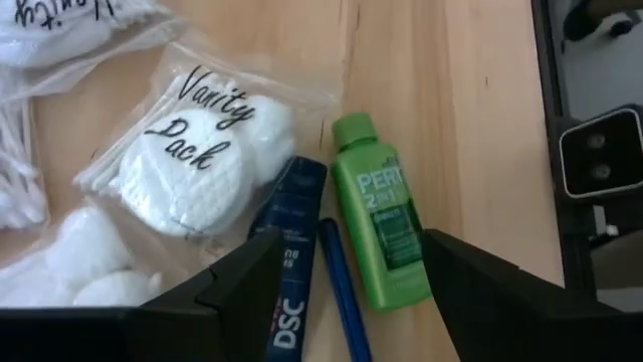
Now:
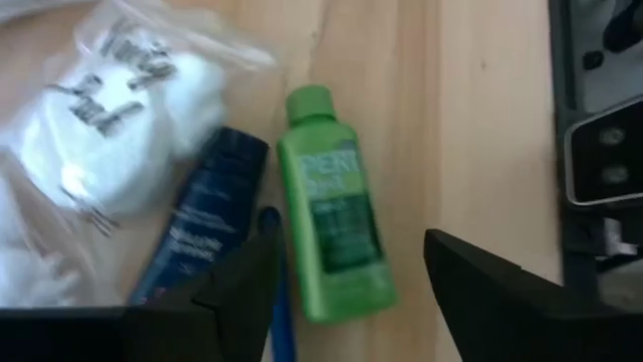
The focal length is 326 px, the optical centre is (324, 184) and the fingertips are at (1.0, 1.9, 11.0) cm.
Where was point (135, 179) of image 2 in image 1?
[229, 205]
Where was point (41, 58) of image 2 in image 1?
[127, 104]
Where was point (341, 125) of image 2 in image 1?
[382, 144]
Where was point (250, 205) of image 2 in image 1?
[316, 219]
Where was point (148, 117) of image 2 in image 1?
[235, 153]
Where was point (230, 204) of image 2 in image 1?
[303, 219]
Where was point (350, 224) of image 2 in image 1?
[403, 229]
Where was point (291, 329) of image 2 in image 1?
[361, 318]
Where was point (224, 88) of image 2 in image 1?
[293, 124]
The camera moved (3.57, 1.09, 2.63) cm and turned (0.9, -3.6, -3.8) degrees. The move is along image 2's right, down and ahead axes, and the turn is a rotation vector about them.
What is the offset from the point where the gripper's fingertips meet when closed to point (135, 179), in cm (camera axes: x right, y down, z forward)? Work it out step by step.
Match in image 1: (229, 205)
Lens distortion: small
Corrected for the turn = (229, 205) rotated by (-0.9, 3.6, 3.8) degrees = (249, 204)
Parallax in x = 249 − 135 = 114 px
Pixels from centre = 249 − 324 = -75 px
Depth = (focal length × move right − pixels from centre × move ahead) / parallax = (326 × 3.57 − (-75) × 2.63) / 114 = (1163.82 − (-197.25)) / 114 = 1361.07 / 114 = 11.9 cm
Right of the camera = (x − centre x) × depth / focal length = (135 − 324) × 11.9 / 326 = -6.9 cm
Down from the camera = (y − centre y) × depth / focal length = (179 − 184) × 11.9 / 326 = -0.2 cm
Offset = (right, down, depth) − fingertips = (-6.9, -0.2, 11.9) − (1.0, 1.9, 11.0) = (-7.9, -2.1, 0.9) cm
Between the fingers? no
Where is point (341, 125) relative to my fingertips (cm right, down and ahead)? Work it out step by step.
Match in image 1: (382, 144)
Lens distortion: small
Corrected for the turn = (382, 144) rotated by (-0.9, 3.6, 3.8) degrees = (406, 153)
Parallax in x = 406 − 341 = 65 px
Pixels from centre = 406 − 324 = 82 px
Depth = (focal length × move right − pixels from centre × move ahead) / parallax = (326 × 3.57 − 82 × 2.63) / 65 = (1163.82 − 215.66) / 65 = 948.16 / 65 = 14.6 cm
Right of the camera = (x − centre x) × depth / focal length = (341 − 324) × 14.6 / 326 = 0.8 cm
Down from the camera = (y − centre y) × depth / focal length = (125 − 184) × 14.6 / 326 = -2.6 cm
Offset = (right, down, depth) − fingertips = (0.8, -2.6, 14.6) − (1.0, 1.9, 11.0) = (-0.2, -4.5, 3.6) cm
Between the fingers? no
